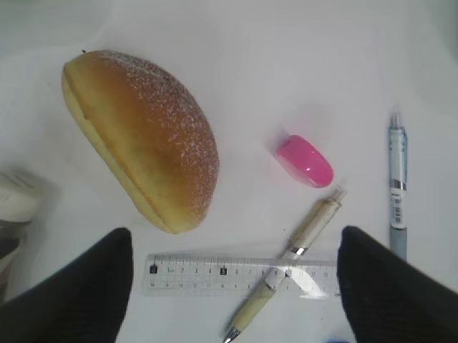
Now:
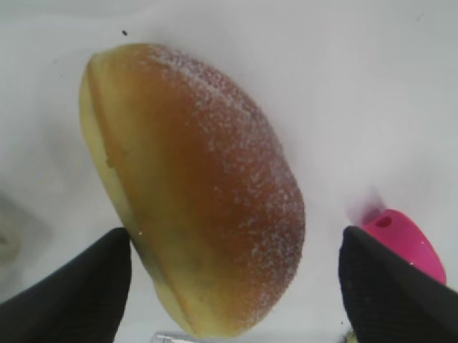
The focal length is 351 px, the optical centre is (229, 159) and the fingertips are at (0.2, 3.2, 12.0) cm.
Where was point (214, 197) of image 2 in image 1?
[149, 125]
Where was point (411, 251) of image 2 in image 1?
[306, 160]
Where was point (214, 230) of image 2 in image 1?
[154, 145]
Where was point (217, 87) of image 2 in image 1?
[142, 67]
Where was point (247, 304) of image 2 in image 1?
[190, 193]
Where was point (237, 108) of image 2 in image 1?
[154, 74]
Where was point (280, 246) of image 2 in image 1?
[198, 151]
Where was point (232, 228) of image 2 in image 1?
[165, 142]
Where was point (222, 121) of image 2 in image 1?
[144, 81]
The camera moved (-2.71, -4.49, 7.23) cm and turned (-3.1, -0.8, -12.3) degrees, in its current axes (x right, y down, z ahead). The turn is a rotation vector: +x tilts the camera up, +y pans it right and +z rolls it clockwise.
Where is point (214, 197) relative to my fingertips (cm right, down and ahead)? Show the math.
Same point in image 1: (149, 125)
Lens distortion: small
Corrected for the turn = (149, 125) rotated by (3.1, 0.8, 12.3) degrees = (165, 90)
Shift in y = 90 − 197 = -107 px
Pixels from centre = 90 − 159 = -69 px
Depth = (focal length × move down − pixels from centre × move ahead) / shift = (351 × (-4.49) − (-69) × 7.23) / (-107) = (-1575.99 − (-498.87)) / (-107) = -1077.12 / (-107) = 10.1 cm
Right of the camera = (x − centre x) × depth / focal length = (214 − 229) × 10.1 / 351 = -0.4 cm
Down from the camera = (y − centre y) × depth / focal length = (197 − 159) × 10.1 / 351 = 1.1 cm
Offset = (right, down, depth) − fingertips = (-0.4, 1.1, 10.1) − (0.2, 3.2, 12.0) = (-0.6, -2.1, -1.9) cm
Is that point where the fingertips would close? no
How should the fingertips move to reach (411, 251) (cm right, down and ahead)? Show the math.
Same point in image 1: (306, 160)
Lens distortion: small
Corrected for the turn = (306, 160) rotated by (3.1, 0.8, 12.3) degrees = (311, 158)
Shift in x = 311 − 411 = -100 px
Pixels from centre = 311 − 229 = 82 px
Depth = (focal length × move right − pixels from centre × move ahead) / shift = (351 × (-2.71) − 82 × 7.23) / (-100) = (-951.21 − 592.86) / (-100) = -1544.07 / (-100) = 15.4 cm
Right of the camera = (x − centre x) × depth / focal length = (411 − 229) × 15.4 / 351 = 8.0 cm
Down from the camera = (y − centre y) × depth / focal length = (251 − 159) × 15.4 / 351 = 4.0 cm
Offset = (right, down, depth) − fingertips = (8.0, 4.0, 15.4) − (0.2, 3.2, 12.0) = (7.8, 0.8, 3.4) cm
Is that point where the fingertips would close? no
